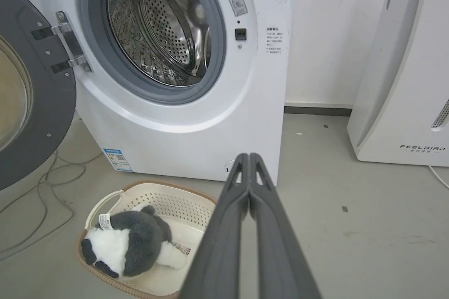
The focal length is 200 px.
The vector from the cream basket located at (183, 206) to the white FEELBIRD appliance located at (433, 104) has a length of seventy-six centimetres.
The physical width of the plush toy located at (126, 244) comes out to thirteen centimetres.
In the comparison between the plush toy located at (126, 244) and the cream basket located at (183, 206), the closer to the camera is the plush toy.
